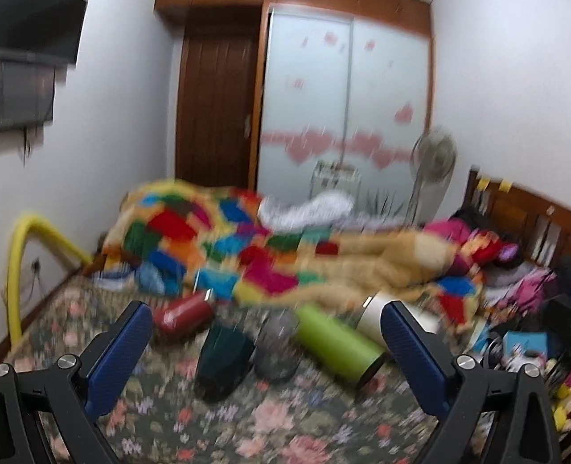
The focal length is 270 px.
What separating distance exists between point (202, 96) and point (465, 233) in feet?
8.683

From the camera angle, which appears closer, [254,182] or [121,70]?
[121,70]

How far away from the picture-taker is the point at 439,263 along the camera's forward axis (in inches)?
31.20

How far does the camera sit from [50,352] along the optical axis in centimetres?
34.0

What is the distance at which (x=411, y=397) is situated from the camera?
338mm

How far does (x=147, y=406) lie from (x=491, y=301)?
1220 millimetres

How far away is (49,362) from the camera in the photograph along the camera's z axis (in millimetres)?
321

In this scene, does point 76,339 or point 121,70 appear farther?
point 121,70

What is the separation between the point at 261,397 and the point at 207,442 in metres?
0.105

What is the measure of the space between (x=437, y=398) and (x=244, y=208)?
3.781 ft

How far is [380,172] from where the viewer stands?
2.253 m

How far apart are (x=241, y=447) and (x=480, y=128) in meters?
2.034

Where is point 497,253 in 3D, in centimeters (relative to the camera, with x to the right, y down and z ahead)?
(92.6, 10.0, 93.0)

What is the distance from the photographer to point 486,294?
0.921m

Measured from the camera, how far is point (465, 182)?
1.641 metres

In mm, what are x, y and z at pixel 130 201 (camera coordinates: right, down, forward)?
(-632, -123, 994)

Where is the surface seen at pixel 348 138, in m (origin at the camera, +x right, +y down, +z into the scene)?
(0.538, -0.774, 2.167)

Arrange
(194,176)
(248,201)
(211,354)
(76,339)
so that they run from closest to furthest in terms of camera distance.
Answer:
(211,354), (76,339), (248,201), (194,176)

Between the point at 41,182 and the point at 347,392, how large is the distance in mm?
1509

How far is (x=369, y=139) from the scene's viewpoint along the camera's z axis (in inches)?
85.17

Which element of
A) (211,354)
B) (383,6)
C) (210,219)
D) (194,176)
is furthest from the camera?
(194,176)

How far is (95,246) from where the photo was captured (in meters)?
1.532

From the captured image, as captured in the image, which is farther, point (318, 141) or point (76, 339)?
point (318, 141)
